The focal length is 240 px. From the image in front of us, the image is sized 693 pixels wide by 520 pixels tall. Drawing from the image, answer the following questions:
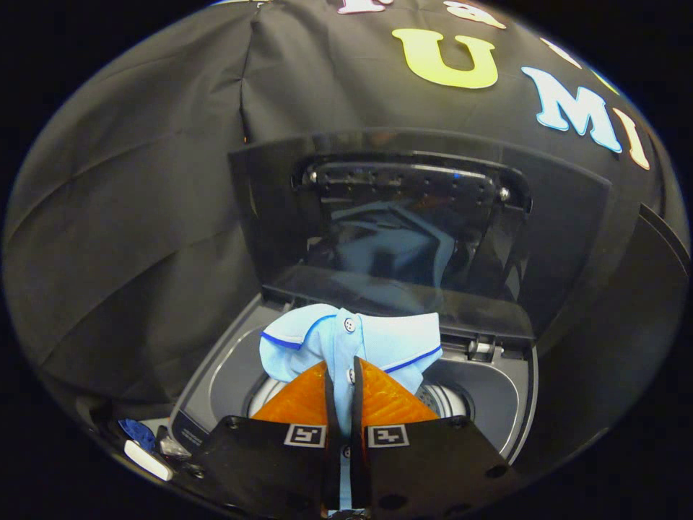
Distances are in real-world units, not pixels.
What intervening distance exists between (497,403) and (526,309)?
0.137m

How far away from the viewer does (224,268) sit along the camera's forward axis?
0.636m

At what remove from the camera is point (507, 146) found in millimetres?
119

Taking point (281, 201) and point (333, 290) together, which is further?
point (333, 290)

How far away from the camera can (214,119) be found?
0.454 m

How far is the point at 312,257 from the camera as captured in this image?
0.250 meters

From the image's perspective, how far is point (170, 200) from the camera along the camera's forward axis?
454 millimetres

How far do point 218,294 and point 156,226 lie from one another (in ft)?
0.991

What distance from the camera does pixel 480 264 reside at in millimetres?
185

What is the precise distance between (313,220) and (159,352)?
0.657 metres

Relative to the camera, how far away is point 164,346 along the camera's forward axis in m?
0.480

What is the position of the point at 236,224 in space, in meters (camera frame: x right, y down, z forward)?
(-0.324, -0.121, 0.638)

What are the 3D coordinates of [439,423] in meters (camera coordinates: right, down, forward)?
(0.033, 0.066, 0.059)

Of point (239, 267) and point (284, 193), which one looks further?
point (239, 267)

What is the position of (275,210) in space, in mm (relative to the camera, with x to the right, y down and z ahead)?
(-71, -57, 224)

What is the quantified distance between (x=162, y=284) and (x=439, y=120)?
909 mm

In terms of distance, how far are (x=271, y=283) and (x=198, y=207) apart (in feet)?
1.369

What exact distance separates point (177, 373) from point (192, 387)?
20.20 inches

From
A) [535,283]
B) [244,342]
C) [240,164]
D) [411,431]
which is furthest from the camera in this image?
[244,342]

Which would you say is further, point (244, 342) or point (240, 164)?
point (244, 342)

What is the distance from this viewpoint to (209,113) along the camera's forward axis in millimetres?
435

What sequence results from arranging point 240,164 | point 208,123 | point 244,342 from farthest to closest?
point 208,123, point 244,342, point 240,164

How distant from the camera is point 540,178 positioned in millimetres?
122
